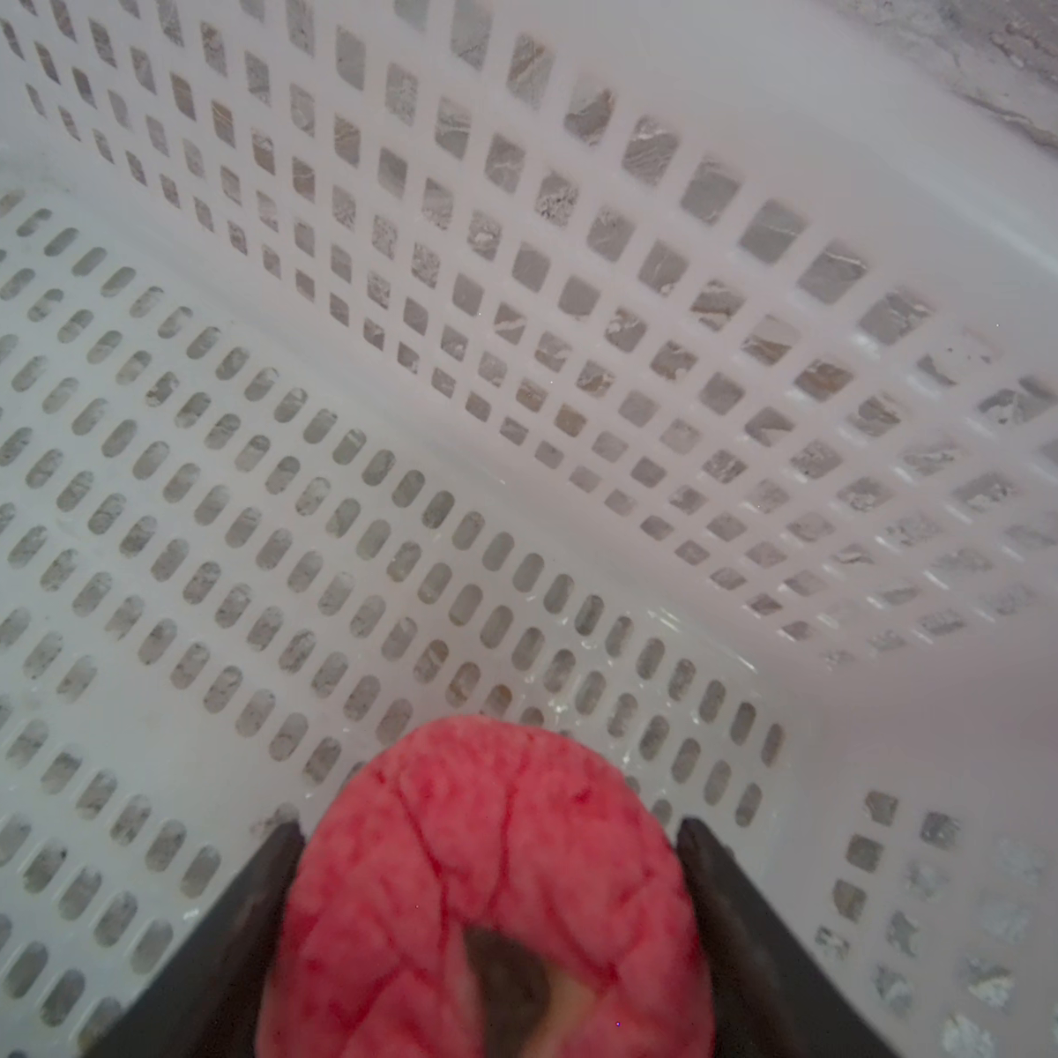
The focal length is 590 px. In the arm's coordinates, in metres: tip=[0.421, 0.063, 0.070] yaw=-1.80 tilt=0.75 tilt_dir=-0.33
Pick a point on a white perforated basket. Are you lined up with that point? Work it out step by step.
White perforated basket: pixel (251, 383)
Spot straight below the gripper: (482, 854)
Error right in the image ≈ -0.060 m
Error up in the image ≈ 0.101 m
Image right, in the arm's axes = (cos(yaw), sin(yaw)) = (cos(-1.80), sin(-1.80)) = (-0.227, -0.974)
Image up, in the arm's axes = (-sin(yaw), cos(yaw)) = (0.974, -0.227)
Move = error right × image right + error up × image up = -0.060 × (-0.227, -0.974) + 0.101 × (0.974, -0.227) = (0.112, 0.036) m
Goal = tip + move = (0.421, 0.063) + (0.112, 0.036) = (0.533, 0.099) m
Distance to move = √(0.112² + 0.036²) = 0.118 m
Lined up (within 0.02 m)? 0.118 ≥ 0.02, so no
